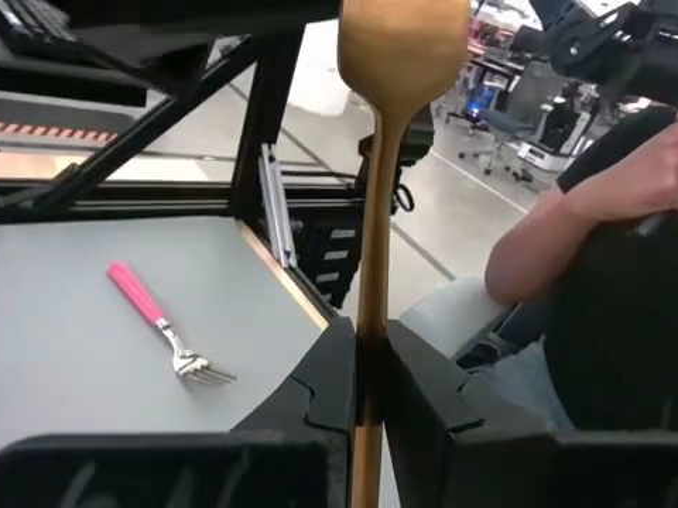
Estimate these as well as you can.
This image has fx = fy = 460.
Distance of the surface at column 376, row 414 from the lens, in millimeters?

Roughly 93 millimetres

So how far is the all-gold fork at column 380, row 168 from the surface at column 376, row 414, in millimeters?

Roughly 49 millimetres

How far do you reckon the surface at column 509, row 167 is from the surface at column 394, row 65, in millimeters?

Roughly 5170 millimetres

